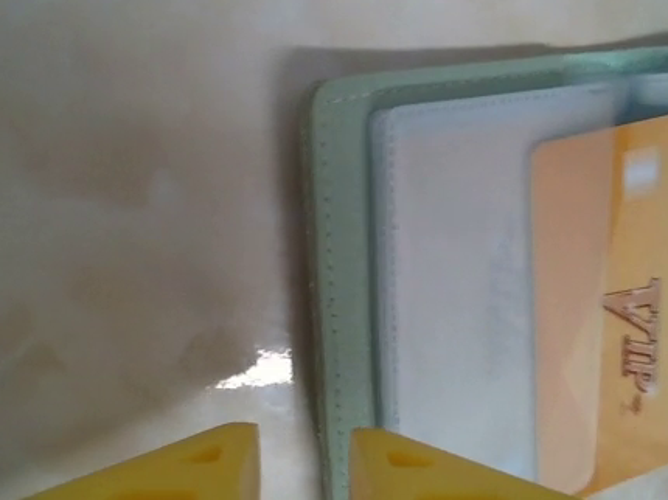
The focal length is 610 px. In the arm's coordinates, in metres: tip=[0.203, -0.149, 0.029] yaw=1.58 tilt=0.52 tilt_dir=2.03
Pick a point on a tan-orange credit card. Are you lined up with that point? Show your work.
Tan-orange credit card: pixel (637, 199)
Where the gripper would land: (256, 398)
Error right in the picture ≈ 0.079 m
Error up in the picture ≈ 0.033 m
Picture right, in the arm's axes = (cos(yaw), sin(yaw)) = (cos(1.58), sin(1.58)) = (-0.009, 1.000)
Picture up, in the arm's axes = (-sin(yaw), cos(yaw)) = (-1.000, -0.009)
Move = error right × picture right + error up × picture up = 0.079 × (-0.009, 1.000) + 0.033 × (-1.000, -0.009) = (-0.034, 0.079) m
Target = tip + move = (0.203, -0.149) + (-0.034, 0.079) = (0.169, -0.070) m
Length of the move = √((-0.034)² + 0.079²) = 0.086 m
Lined up (within 0.02 m)? 0.086 ≥ 0.02, so no
